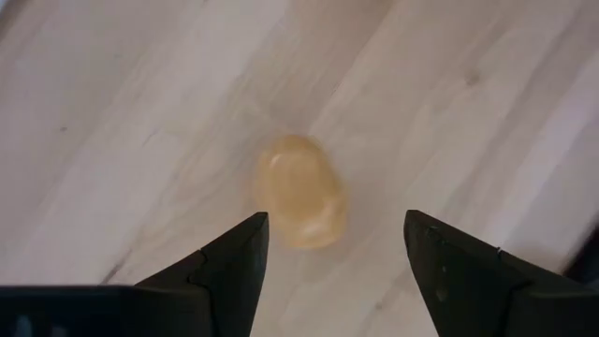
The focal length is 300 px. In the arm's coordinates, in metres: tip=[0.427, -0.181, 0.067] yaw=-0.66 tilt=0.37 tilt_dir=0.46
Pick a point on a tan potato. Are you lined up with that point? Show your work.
Tan potato: pixel (299, 191)
Where the gripper would land: (312, 212)
Offset right in the image ~ -0.005 m
Offset up in the image ~ 0.010 m
Image right, in the arm's axes = (cos(yaw), sin(yaw)) = (cos(-0.66), sin(-0.66)) = (0.790, -0.613)
Image up, in the arm's axes = (-sin(yaw), cos(yaw)) = (0.613, 0.790)
Move = offset right * image right + offset up * image up = -0.005 * (0.790, -0.613) + 0.010 * (0.613, 0.790) = (0.002, 0.011) m
Target = tip + move = (0.427, -0.181) + (0.002, 0.011) = (0.429, -0.170) m
Length of the move = sqrt(0.002**2 + 0.011**2) = 0.011 m
Lined up (within 0.02 m)? 0.011 < 0.02, so yes
